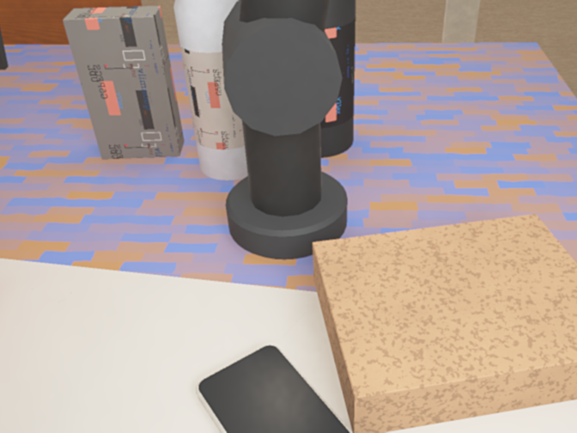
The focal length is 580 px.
Q: Tell me how far into the scene the box @ (126, 80) sits, measured from the camera.
A: Roughly 0.66 m from the viewpoint.
Q: please estimate depth for pixel (385, 142)
A: Maybe 0.72 m.
Q: Pick the farther one: pixel (378, 64) or pixel (294, 22).
A: The more distant is pixel (378, 64).
Q: Is pixel (181, 345) or pixel (392, 362) the nearer one?
A: The closer one is pixel (392, 362).
